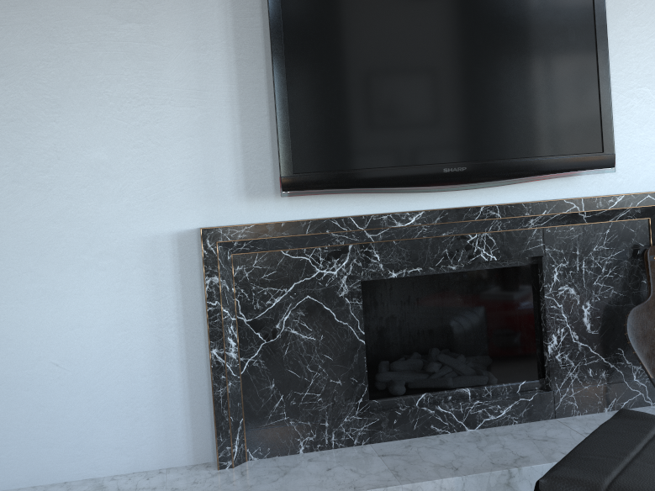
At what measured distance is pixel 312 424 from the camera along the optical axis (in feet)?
8.18

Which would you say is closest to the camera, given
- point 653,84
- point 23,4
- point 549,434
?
point 23,4

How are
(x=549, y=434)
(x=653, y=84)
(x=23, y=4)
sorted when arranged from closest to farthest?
(x=23, y=4), (x=549, y=434), (x=653, y=84)

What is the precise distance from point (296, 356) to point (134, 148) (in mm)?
855

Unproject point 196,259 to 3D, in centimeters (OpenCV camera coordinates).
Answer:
(-43, 4, 241)

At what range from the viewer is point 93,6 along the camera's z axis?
2.29 m

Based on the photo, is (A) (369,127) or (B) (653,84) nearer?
(A) (369,127)

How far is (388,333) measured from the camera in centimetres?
257

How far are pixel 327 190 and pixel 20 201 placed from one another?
96 cm

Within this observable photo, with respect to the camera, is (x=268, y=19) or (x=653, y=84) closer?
(x=268, y=19)

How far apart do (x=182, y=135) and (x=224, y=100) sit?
0.59 feet

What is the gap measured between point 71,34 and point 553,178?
1697 mm

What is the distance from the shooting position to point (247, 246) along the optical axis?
7.83ft

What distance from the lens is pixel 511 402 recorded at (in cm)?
264

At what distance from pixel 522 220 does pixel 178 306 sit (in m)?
1.19

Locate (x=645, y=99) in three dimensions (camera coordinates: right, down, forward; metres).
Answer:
(1.15, -0.53, 2.70)

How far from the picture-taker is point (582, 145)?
253 centimetres

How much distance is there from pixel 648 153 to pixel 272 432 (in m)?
1.66

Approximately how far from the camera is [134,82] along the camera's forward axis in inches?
91.8

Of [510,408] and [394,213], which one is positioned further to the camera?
[510,408]

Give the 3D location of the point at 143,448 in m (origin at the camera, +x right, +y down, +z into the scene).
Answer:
(-0.59, 0.65, 2.42)

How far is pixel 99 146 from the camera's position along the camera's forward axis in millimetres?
2324

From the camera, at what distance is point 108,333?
237 centimetres
